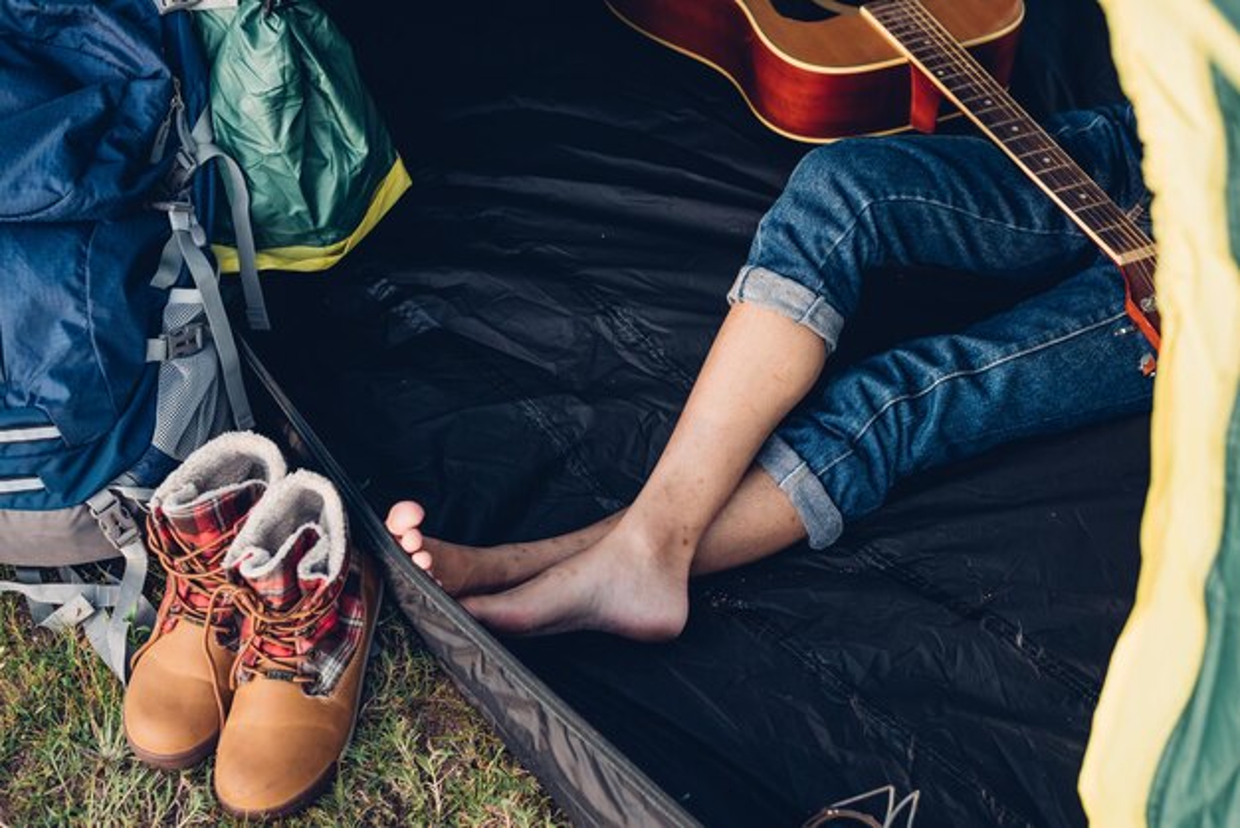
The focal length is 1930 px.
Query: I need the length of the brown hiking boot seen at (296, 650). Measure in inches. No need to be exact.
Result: ~12 inches
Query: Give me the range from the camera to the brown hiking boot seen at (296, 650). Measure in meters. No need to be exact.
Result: ~1.69 meters
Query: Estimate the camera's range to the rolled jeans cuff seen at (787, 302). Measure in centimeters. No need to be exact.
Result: ~171 centimeters
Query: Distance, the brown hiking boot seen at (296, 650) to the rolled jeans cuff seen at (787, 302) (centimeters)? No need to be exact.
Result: ~53 centimeters
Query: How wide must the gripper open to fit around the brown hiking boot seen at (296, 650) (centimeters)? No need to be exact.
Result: ~11 centimeters
